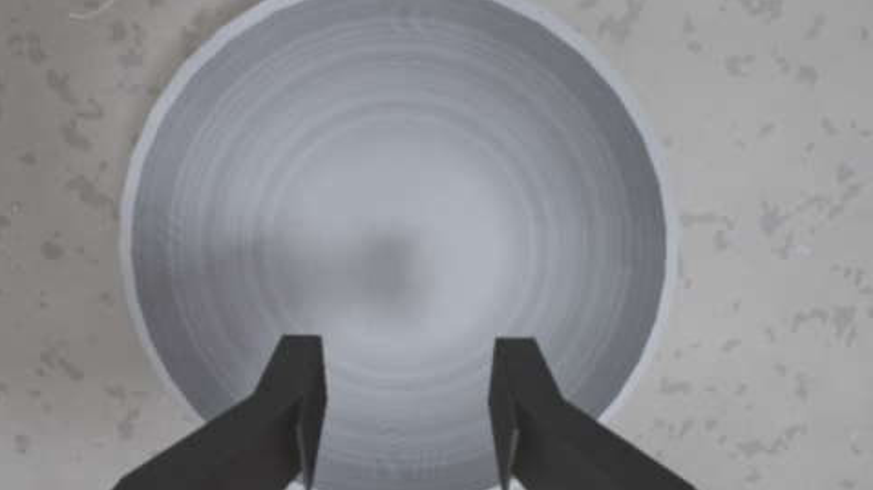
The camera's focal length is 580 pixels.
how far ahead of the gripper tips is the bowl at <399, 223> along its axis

around 6.8 cm

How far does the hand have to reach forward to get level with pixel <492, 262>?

around 6.6 cm

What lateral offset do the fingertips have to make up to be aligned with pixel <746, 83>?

right 9.9 cm

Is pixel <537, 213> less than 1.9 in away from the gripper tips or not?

no

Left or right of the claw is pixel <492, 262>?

right

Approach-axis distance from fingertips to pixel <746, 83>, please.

around 8.1 cm

